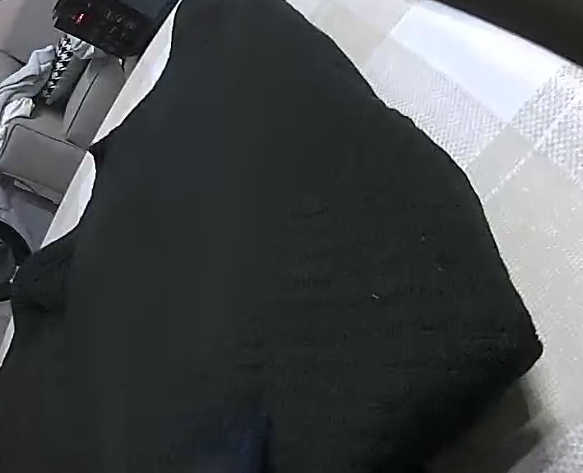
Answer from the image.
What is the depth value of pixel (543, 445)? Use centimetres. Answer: 10.2 centimeters
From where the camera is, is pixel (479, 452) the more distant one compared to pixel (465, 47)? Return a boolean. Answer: false
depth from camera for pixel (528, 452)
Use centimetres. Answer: 10.4 centimeters
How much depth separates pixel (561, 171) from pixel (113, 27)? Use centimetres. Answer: 79.0 centimeters
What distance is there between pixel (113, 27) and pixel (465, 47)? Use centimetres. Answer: 92.8 centimeters
